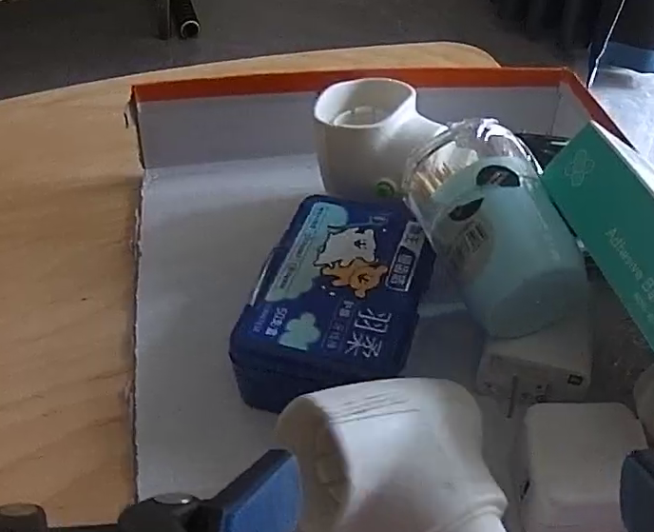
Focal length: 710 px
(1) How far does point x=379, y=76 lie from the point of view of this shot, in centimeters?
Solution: Maybe 34.3 centimeters.
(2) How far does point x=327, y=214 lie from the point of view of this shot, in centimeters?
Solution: Maybe 28.1 centimeters.
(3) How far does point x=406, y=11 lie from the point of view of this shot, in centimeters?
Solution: Maybe 142.2 centimeters.
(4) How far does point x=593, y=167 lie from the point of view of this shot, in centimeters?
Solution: Maybe 22.5 centimeters.
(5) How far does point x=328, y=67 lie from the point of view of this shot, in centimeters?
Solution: Maybe 44.5 centimeters.
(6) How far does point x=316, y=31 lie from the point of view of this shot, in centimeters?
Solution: Maybe 133.3 centimeters.
